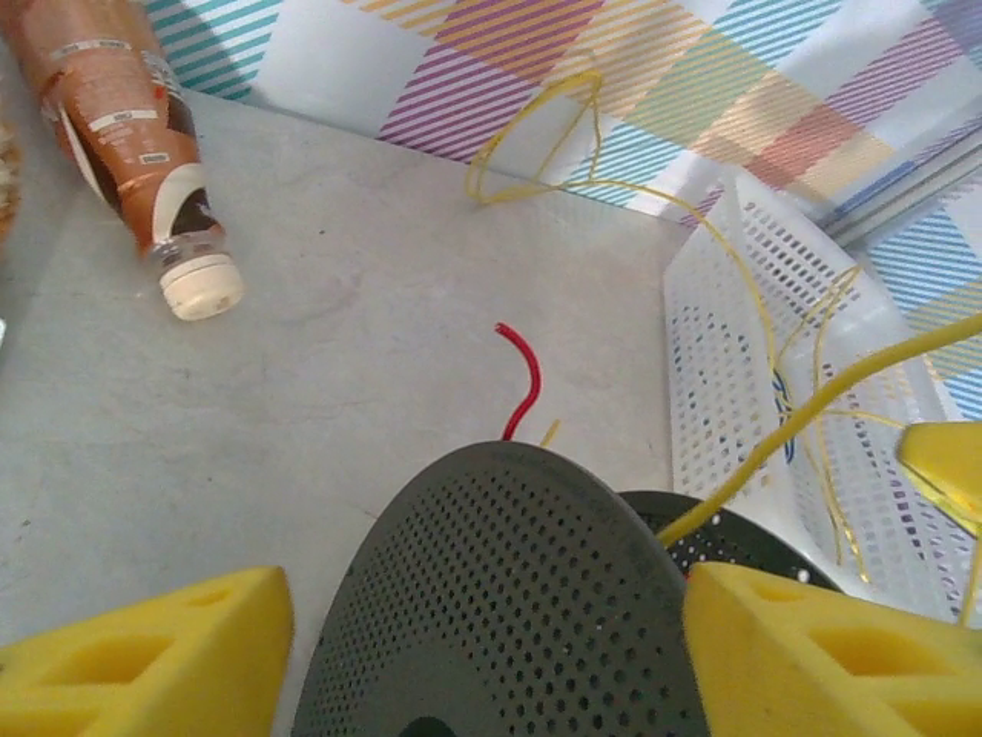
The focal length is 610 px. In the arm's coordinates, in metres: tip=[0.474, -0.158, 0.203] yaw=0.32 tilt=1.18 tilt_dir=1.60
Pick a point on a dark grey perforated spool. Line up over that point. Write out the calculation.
Dark grey perforated spool: pixel (510, 599)
Where the gripper would land: (199, 716)
Offset right in the picture ~ 0.052 m
Offset up in the picture ~ 0.023 m
Picture right, in the arm's axes = (cos(yaw), sin(yaw)) = (cos(0.32), sin(0.32)) = (0.949, 0.315)
Picture up, in the arm's axes = (-sin(yaw), cos(yaw)) = (-0.315, 0.949)
Move = offset right * picture right + offset up * picture up = 0.052 * (0.949, 0.315) + 0.023 * (-0.315, 0.949) = (0.042, 0.038) m
New position = tip + move = (0.474, -0.158) + (0.042, 0.038) = (0.516, -0.120) m
Distance to move = sqrt(0.042**2 + 0.038**2) = 0.057 m
Already lined up (within 0.02 m)? 0.057 >= 0.02, so no
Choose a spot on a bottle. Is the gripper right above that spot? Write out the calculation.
Bottle: pixel (89, 54)
Where the gripper would land: (199, 716)
Offset right in the picture ~ -0.119 m
Offset up in the picture ~ 0.224 m
Picture right, in the arm's axes = (cos(yaw), sin(yaw)) = (cos(0.32), sin(0.32)) = (0.949, 0.315)
Picture up, in the arm's axes = (-sin(yaw), cos(yaw)) = (-0.315, 0.949)
Move = offset right * picture right + offset up * picture up = -0.119 * (0.949, 0.315) + 0.224 * (-0.315, 0.949) = (-0.183, 0.175) m
New position = tip + move = (0.474, -0.158) + (-0.183, 0.175) = (0.291, 0.017) m
Distance to move = sqrt((-0.183)**2 + 0.175**2) = 0.253 m
Lined up (within 0.02 m)? 0.253 >= 0.02, so no
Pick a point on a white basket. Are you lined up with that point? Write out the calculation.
White basket: pixel (724, 398)
Where the gripper would land: (199, 716)
Offset right in the picture ~ 0.258 m
Offset up in the picture ~ 0.187 m
Picture right, in the arm's axes = (cos(yaw), sin(yaw)) = (cos(0.32), sin(0.32)) = (0.949, 0.315)
Picture up, in the arm's axes = (-sin(yaw), cos(yaw)) = (-0.315, 0.949)
Move = offset right * picture right + offset up * picture up = 0.258 * (0.949, 0.315) + 0.187 * (-0.315, 0.949) = (0.186, 0.259) m
New position = tip + move = (0.474, -0.158) + (0.186, 0.259) = (0.660, 0.101) m
Distance to move = sqrt(0.186**2 + 0.259**2) = 0.319 m
Lined up (within 0.02 m)? 0.319 >= 0.02, so no
